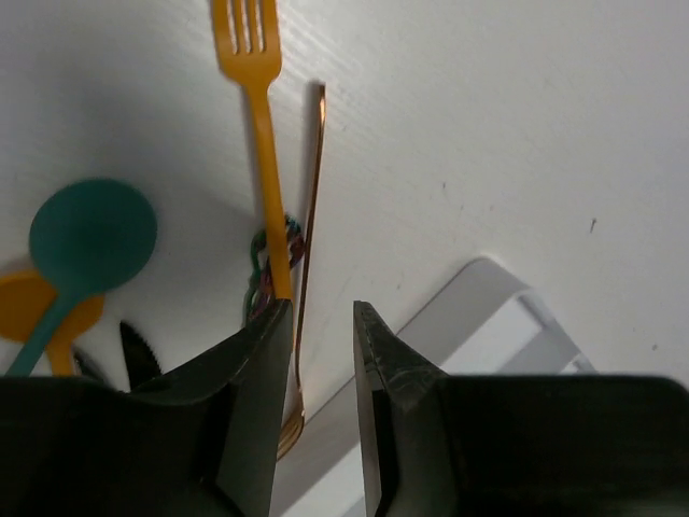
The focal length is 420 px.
<question>Compute the depth of the point at (308, 16) in camera coordinates.</question>
<answer>154 mm</answer>
<question>Compute the depth of the point at (353, 240) in camera coordinates.</question>
<answer>209 mm</answer>
<question>Compute the depth of the point at (221, 211) in camera coordinates.</question>
<answer>178 mm</answer>
<question>Compute the depth of the point at (90, 93) in camera coordinates.</question>
<answer>141 mm</answer>
<question>Compute the depth of the point at (459, 31) in camera coordinates.</question>
<answer>177 mm</answer>
<question>Compute the depth of the point at (144, 254) in camera coordinates.</question>
<answer>166 mm</answer>
